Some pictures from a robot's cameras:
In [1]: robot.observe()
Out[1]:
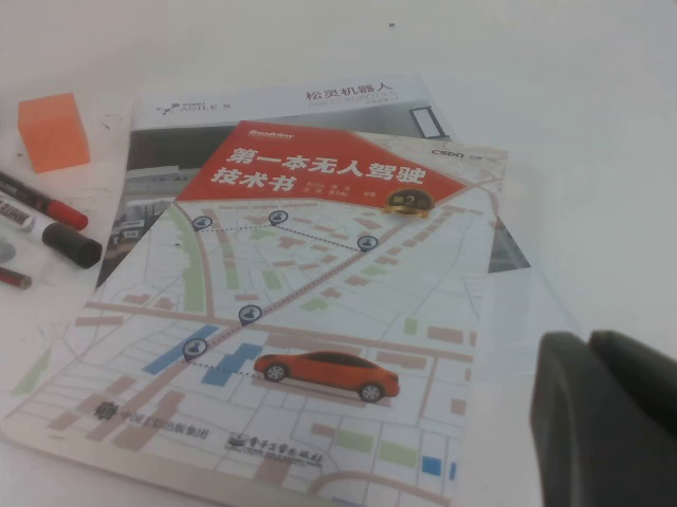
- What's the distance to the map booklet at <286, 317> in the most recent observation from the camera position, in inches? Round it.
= 11
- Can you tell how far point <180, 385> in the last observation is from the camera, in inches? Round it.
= 10
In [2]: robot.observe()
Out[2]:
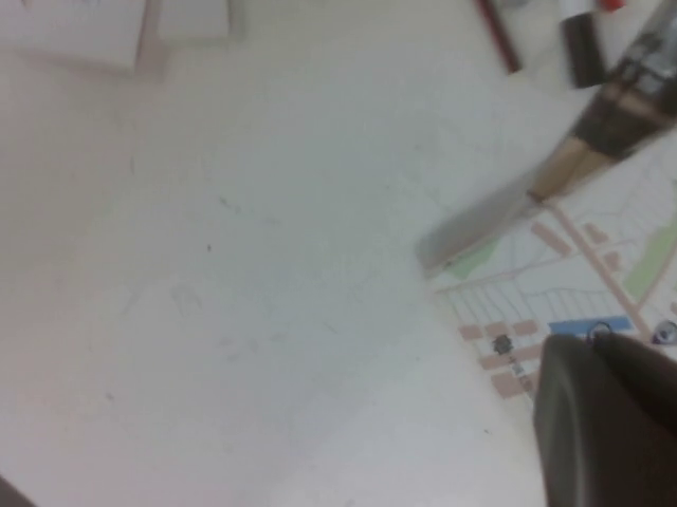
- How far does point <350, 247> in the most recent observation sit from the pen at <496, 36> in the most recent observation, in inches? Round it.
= 5
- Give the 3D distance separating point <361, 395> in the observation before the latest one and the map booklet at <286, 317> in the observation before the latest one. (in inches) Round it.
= 2
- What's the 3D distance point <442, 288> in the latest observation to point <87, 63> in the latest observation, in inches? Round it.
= 8
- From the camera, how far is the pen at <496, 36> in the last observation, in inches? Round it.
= 12
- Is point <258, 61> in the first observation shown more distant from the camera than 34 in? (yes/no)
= No.
